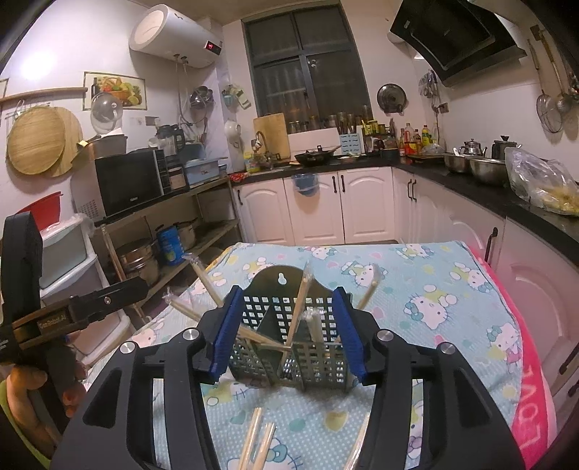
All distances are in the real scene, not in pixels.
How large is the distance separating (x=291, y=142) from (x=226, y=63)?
3.864ft

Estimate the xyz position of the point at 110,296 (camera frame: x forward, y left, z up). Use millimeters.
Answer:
(124, 134, -44)

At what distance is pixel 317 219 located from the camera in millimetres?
1701

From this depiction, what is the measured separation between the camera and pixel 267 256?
680 mm

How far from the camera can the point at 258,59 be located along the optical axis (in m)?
1.859

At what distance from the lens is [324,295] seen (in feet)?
0.889

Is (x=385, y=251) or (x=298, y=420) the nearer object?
(x=298, y=420)

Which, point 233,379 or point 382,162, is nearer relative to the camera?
point 233,379

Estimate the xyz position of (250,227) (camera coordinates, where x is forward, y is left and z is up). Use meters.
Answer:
(1.836, 0.313, 0.081)

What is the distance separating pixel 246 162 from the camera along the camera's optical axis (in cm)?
212.2

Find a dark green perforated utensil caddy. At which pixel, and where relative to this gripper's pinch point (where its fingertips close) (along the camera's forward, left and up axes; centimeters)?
(318,361), offset (9.6, -3.5, -10.6)

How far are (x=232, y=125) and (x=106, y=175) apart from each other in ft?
4.721

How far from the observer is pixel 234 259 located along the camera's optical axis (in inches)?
26.82

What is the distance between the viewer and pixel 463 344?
0.238 meters

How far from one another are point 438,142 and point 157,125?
2.174 m

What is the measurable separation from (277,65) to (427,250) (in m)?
2.368

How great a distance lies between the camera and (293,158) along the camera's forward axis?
205.5cm
